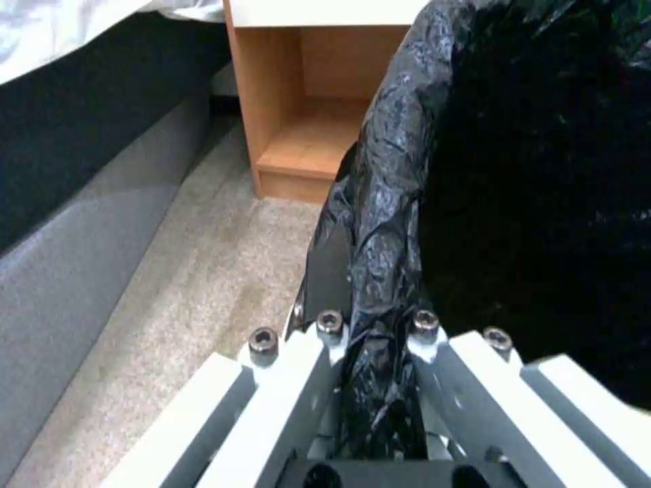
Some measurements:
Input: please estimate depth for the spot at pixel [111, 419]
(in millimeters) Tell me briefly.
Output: The estimated depth of the spot at pixel [111, 419] from the camera is 447 millimeters.
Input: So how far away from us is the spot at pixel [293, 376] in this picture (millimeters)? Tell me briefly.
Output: The spot at pixel [293, 376] appears at a camera distance of 71 millimeters.
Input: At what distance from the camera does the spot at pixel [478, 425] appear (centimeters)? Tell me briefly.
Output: The range from the camera to the spot at pixel [478, 425] is 6.8 centimeters.
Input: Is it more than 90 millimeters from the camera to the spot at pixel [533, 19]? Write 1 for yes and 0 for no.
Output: 1
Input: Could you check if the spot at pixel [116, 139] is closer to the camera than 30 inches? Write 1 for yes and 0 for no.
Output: 1
